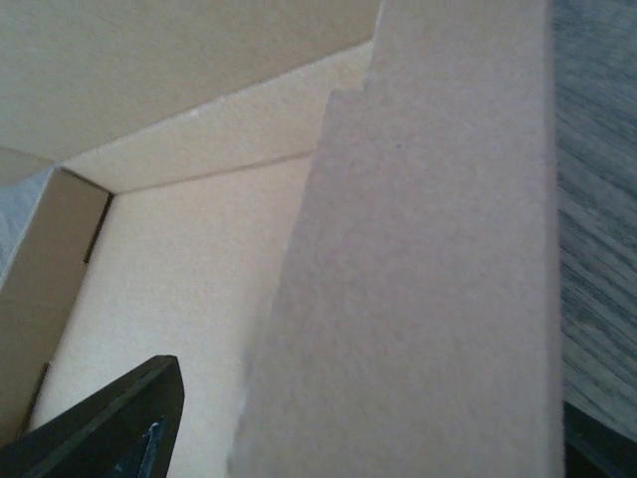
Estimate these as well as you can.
camera to pixel column 245, row 307 longer than camera to pixel column 192, row 202? Return a boolean. Answer: False
Is pixel column 282, row 230 nearer the camera than pixel column 362, row 124, or is it the reverse? Answer: Pixel column 362, row 124.
Pixel column 115, row 363 — depth? In inches, please. Answer: 7.3 inches.
I want to know how far pixel column 576, row 254 is from the camera. In inches, please. Answer: 5.0 inches.
Could you estimate how far pixel column 342, row 186 is from the camera? In inches, please. Answer: 2.8 inches.
Let me check the distance from pixel column 362, row 124 to pixel column 576, row 254. In inches, please. Answer: 3.8 inches.
how far is pixel column 282, row 230 from pixel column 115, row 363 in real life
In inches, please. Answer: 4.2 inches.
